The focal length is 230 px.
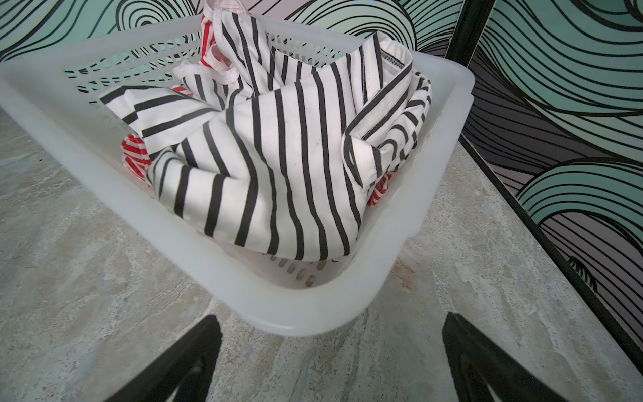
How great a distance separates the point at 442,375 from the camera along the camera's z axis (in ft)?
0.50

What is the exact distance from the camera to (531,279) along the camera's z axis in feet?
0.65

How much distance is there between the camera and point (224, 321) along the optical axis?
0.17 meters

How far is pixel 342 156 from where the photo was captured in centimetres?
16.9

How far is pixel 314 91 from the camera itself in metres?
0.18

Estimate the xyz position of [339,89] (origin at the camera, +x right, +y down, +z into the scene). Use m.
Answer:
(0.008, -0.082, 0.183)

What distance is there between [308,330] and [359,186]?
11.0 cm

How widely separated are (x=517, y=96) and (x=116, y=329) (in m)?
0.49

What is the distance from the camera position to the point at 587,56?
9.20 inches

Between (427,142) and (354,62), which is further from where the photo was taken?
(354,62)

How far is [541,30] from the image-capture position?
0.28 m

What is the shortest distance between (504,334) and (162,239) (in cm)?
22.7

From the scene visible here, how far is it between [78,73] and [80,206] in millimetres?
127

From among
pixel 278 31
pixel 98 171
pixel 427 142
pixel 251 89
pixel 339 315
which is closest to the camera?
pixel 339 315

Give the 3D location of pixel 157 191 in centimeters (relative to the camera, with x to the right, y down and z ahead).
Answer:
(-9.5, -0.3, 12.4)

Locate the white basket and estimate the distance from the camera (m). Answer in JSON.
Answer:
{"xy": [243, 295], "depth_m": 0.079}

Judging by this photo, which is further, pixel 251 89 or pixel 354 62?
pixel 251 89

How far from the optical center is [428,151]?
0.453 feet
